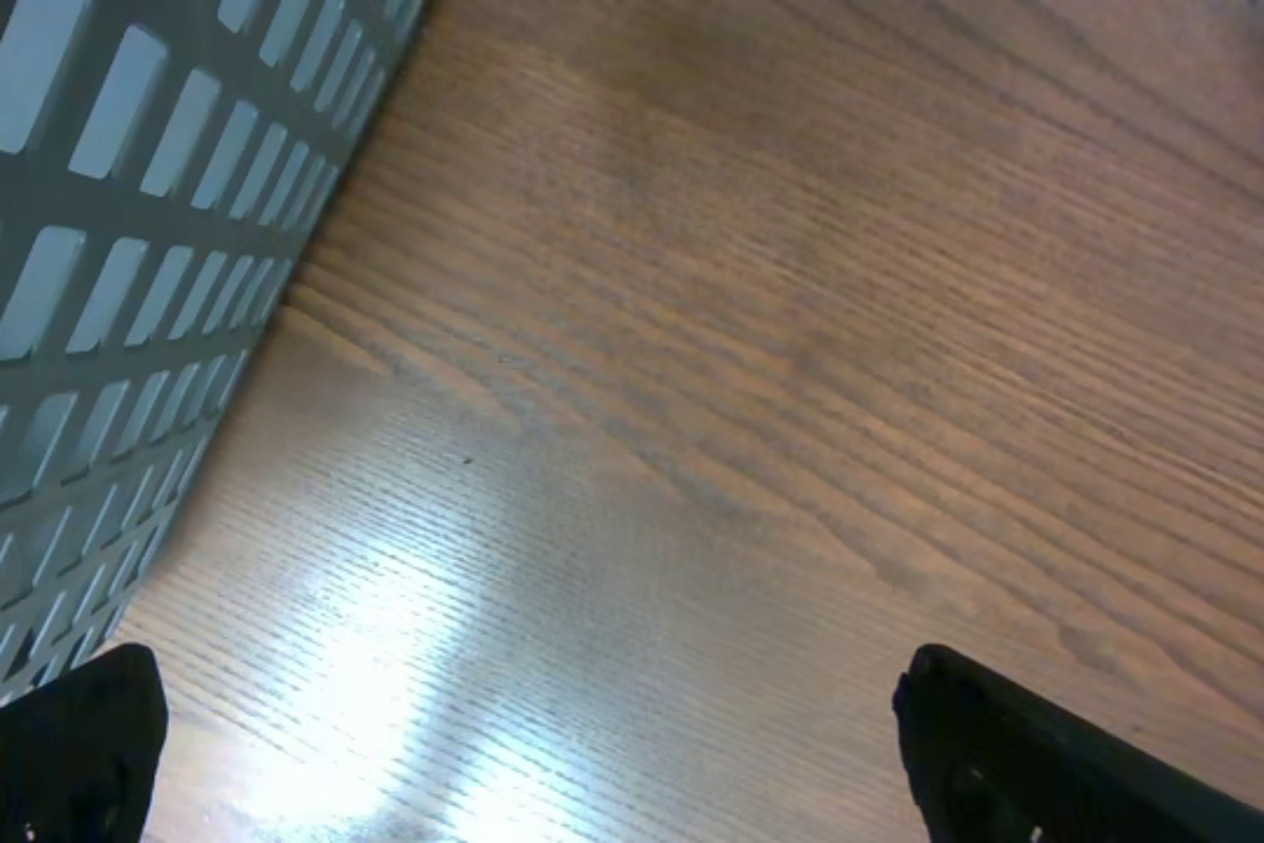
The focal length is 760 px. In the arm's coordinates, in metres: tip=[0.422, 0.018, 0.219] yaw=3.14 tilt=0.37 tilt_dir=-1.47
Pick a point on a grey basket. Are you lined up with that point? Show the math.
Grey basket: at (57, 162)
Spot straight below the gripper: (541, 455)
Error right in the image ≈ -0.078 m
Error up in the image ≈ 0.073 m
Image right, in the arm's axes = (cos(yaw), sin(yaw)) = (cos(3.14), sin(3.14)) = (-1.000, 0.002)
Image up, in the arm's axes = (-sin(yaw), cos(yaw)) = (-0.002, -1.000)
Move = error right · image right + error up · image up = -0.078 · (-1.000, 0.002) + 0.073 · (-0.002, -1.000) = (0.078, -0.073) m
Target = tip + move = (0.422, 0.018) + (0.078, -0.073) = (0.500, -0.055) m
Distance to move = √(0.078² + (-0.073)²) = 0.107 m
Lined up (within 0.02 m)? 0.107 ≥ 0.02, so no
